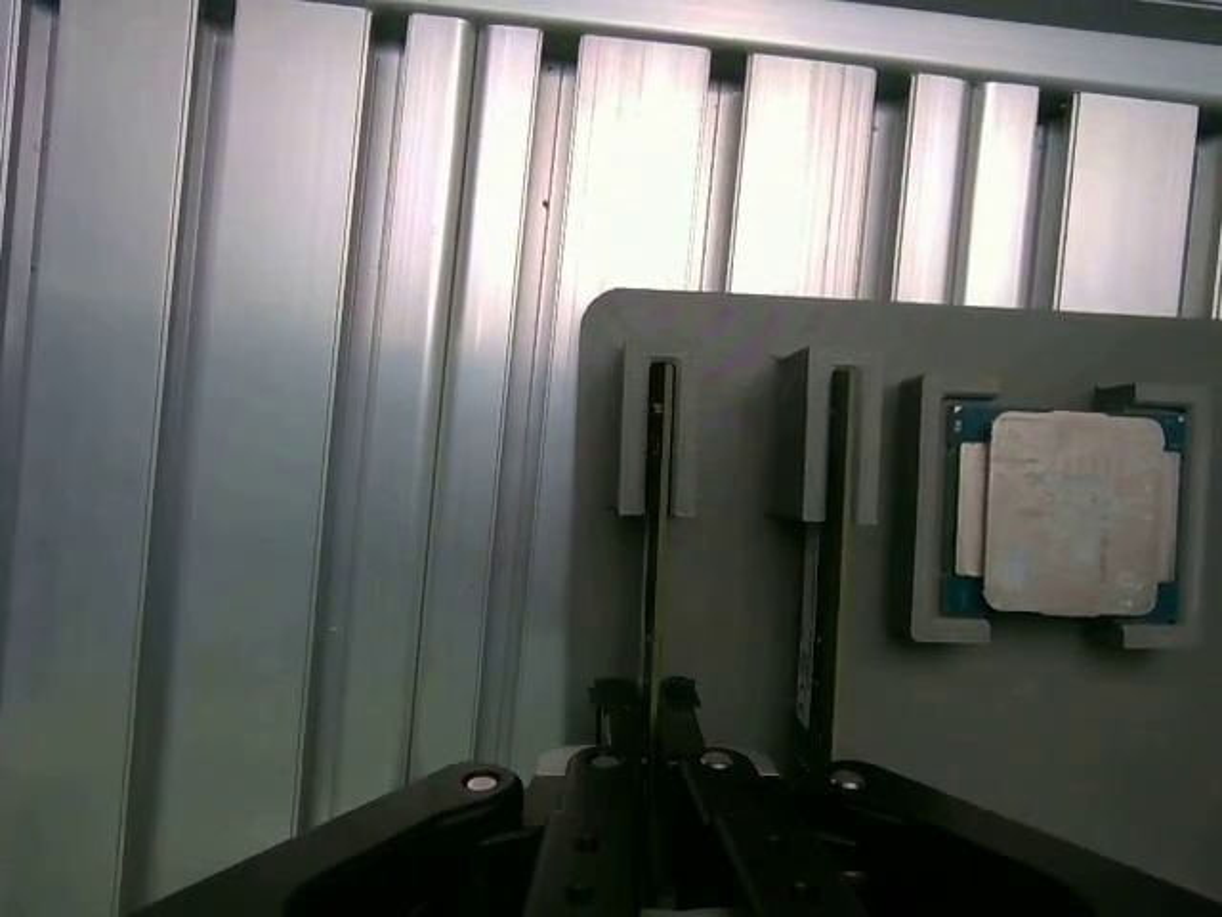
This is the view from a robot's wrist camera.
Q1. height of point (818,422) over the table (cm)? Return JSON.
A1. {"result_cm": 2.9}

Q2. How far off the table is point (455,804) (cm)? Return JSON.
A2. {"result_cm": 8.3}

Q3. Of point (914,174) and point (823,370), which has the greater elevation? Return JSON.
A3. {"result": "point (823,370)"}

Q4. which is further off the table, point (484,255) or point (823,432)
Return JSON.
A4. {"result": "point (823,432)"}

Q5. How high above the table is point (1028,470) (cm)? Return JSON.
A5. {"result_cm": 2.2}

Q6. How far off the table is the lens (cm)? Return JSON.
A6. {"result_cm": 17.7}

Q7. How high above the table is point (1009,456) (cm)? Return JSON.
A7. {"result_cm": 2.2}

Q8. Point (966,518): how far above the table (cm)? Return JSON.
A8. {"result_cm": 2.0}

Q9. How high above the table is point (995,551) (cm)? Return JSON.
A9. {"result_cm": 2.1}

